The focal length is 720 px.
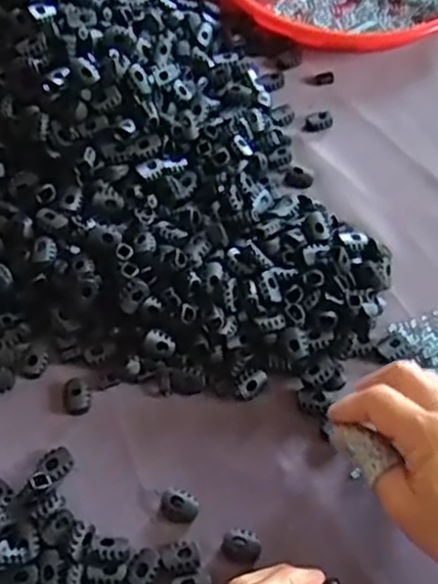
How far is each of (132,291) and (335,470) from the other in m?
0.17

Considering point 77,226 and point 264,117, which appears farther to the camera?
point 264,117

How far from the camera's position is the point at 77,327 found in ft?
1.52

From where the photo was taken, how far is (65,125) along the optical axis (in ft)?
1.64

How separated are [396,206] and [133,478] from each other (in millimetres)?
284

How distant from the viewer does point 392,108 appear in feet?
1.96

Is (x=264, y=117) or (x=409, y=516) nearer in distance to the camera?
(x=409, y=516)

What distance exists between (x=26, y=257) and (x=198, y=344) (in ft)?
0.41

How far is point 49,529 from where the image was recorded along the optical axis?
401 mm

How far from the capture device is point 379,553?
0.40 meters

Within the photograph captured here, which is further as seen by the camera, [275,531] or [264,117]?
[264,117]

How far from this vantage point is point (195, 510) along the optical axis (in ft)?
1.34

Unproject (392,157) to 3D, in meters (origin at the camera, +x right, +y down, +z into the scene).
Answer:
(0.137, -0.106, 0.570)

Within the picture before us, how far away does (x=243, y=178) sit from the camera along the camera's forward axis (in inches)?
20.29

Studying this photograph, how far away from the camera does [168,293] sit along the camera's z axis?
45.9cm

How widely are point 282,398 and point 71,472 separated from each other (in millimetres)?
137

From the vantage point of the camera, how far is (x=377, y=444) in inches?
15.09

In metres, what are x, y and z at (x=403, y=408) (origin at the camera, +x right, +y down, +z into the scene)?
(0.093, 0.059, 0.362)

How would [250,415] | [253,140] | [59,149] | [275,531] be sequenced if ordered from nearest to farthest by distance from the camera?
1. [275,531]
2. [250,415]
3. [59,149]
4. [253,140]

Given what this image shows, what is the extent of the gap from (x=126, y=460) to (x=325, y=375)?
0.439 feet

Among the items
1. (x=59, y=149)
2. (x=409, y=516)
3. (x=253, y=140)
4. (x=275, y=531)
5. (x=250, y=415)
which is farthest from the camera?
(x=253, y=140)

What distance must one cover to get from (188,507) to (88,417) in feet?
0.28

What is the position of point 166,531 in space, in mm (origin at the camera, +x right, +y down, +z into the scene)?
(-30, 139, 411)
